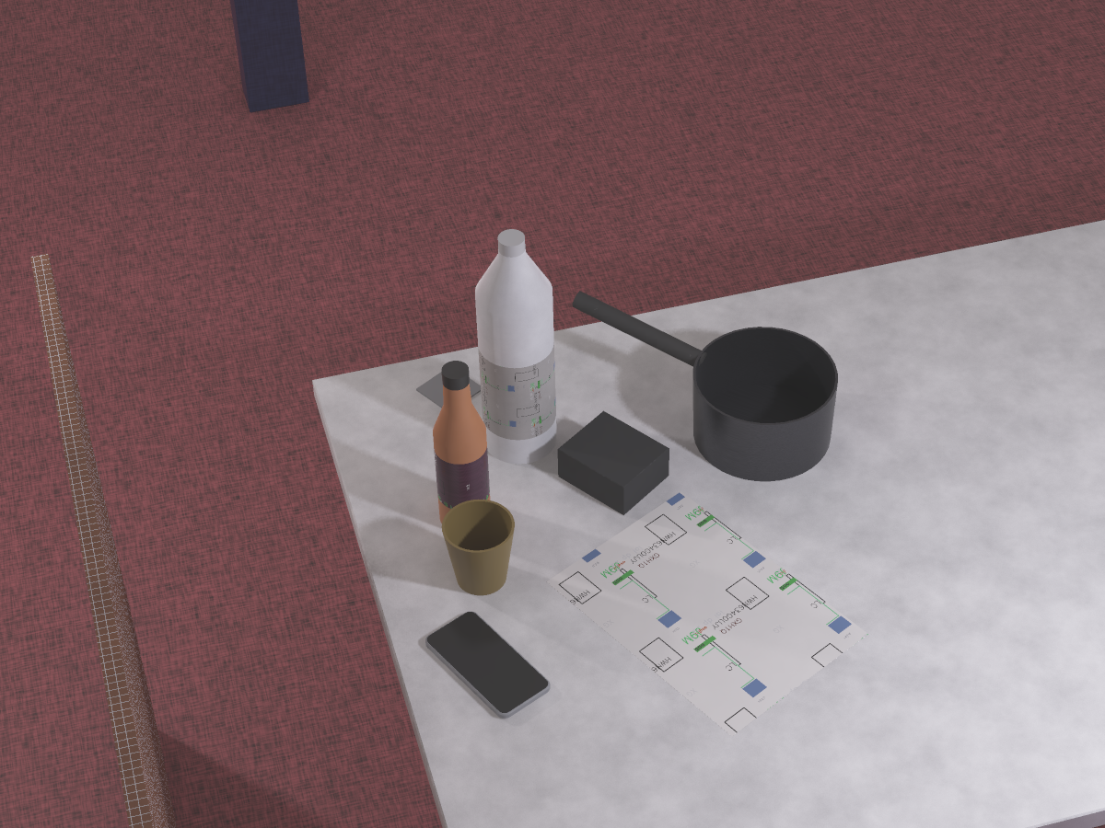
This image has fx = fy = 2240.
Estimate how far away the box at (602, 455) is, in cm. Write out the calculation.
Physical size ≈ 11.3 cm
Opposite edges: (572, 437), (655, 487)
Size in pixels = √((655 - 572)² + (487 - 437)²) = 97 px
Distance = focal length × physical size / size in pixels = 2240 × 11.3 / 97 = 260.9 cm
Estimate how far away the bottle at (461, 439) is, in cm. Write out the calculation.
Physical size ≈ 5.8 cm
Opposite edges: (434, 442), (486, 438)
Size in pixels = √((486 - 434)² + (442 - 438)²) = 52 px
Distance = focal length × physical size / size in pixels = 2240 × 5.8 / 52 = 249.8 cm
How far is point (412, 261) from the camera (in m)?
3.889
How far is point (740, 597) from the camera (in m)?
2.506
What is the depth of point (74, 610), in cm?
332.4
